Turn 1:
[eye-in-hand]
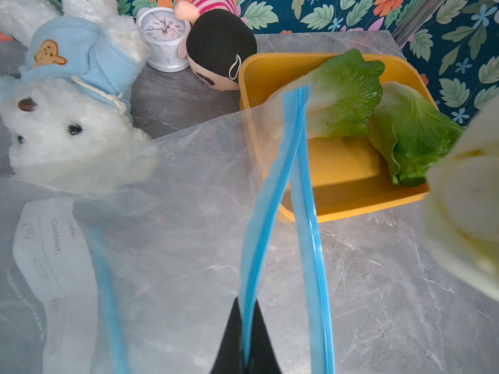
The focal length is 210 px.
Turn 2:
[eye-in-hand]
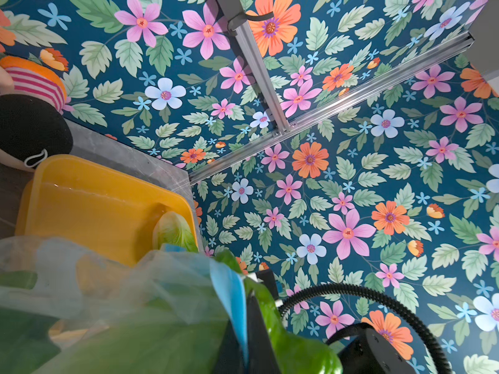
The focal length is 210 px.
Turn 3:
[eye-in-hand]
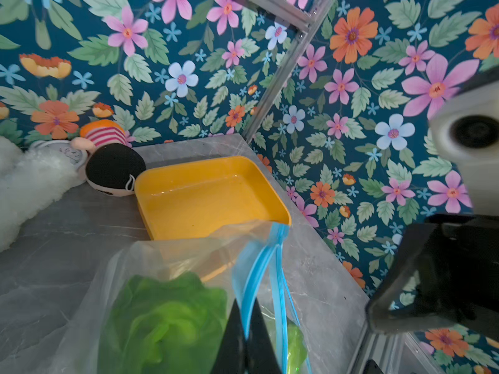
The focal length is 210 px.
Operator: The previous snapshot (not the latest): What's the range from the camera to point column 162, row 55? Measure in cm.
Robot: approximately 40.6cm
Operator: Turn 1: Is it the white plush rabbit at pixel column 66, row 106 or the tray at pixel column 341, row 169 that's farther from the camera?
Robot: the tray
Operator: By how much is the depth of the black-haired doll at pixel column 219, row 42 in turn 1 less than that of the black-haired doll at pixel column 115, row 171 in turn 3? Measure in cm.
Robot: 10.6cm
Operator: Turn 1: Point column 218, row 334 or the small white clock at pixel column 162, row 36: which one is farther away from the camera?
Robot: the small white clock at pixel column 162, row 36
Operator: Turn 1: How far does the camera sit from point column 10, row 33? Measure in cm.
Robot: approximately 27.3cm
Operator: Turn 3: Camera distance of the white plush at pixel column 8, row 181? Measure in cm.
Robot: approximately 28.1cm
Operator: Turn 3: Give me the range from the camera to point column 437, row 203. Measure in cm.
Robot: approximately 53.8cm
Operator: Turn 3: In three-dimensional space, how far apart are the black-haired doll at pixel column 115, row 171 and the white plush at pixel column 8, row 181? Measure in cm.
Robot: approximately 13.7cm
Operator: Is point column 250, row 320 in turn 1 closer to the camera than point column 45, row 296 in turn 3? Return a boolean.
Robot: true
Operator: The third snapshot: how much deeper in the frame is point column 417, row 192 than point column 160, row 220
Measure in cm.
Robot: approximately 9.7cm
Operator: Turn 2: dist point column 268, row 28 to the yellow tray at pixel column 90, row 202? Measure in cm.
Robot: approximately 47.9cm
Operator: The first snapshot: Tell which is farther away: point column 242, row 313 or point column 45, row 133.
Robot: point column 45, row 133
